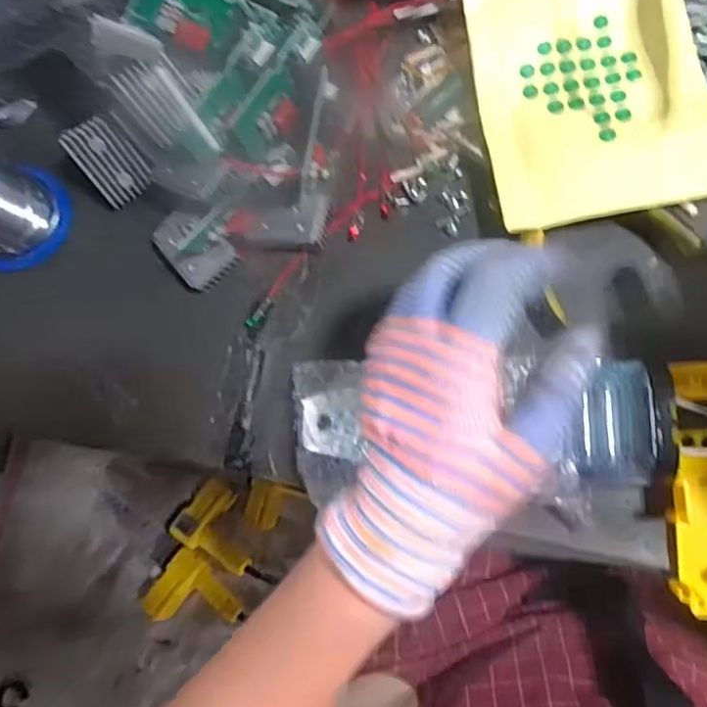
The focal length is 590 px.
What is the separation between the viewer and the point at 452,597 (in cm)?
38.6

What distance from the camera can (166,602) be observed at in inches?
44.46

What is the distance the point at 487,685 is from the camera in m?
0.349

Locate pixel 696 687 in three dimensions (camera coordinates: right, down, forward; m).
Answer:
(0.206, 0.198, 0.335)

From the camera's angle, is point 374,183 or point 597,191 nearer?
point 597,191

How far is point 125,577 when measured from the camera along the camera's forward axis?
3.915 ft

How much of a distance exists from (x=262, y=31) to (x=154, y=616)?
1049 millimetres

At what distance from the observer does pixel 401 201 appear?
1.137ft

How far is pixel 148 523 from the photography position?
1.118 metres

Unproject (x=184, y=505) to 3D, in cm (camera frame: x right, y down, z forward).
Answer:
(-29.2, 27.0, 114.0)

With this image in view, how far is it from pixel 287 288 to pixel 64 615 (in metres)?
1.157

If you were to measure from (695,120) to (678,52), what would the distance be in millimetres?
46

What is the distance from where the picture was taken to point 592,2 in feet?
1.050

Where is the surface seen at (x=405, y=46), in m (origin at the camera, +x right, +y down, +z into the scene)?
(0.035, -0.191, 0.360)

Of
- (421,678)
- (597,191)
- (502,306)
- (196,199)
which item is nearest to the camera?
(502,306)

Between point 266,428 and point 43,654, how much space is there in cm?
119.6

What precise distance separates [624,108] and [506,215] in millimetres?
94

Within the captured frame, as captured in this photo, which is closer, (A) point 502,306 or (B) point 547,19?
(A) point 502,306

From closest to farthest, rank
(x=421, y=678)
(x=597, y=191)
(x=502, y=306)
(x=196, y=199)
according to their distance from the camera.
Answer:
1. (x=502, y=306)
2. (x=597, y=191)
3. (x=196, y=199)
4. (x=421, y=678)

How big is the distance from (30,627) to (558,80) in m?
1.361

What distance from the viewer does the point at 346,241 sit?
35.0 cm

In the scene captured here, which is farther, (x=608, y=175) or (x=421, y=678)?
(x=421, y=678)

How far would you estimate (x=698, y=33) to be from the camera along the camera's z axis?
31.4cm
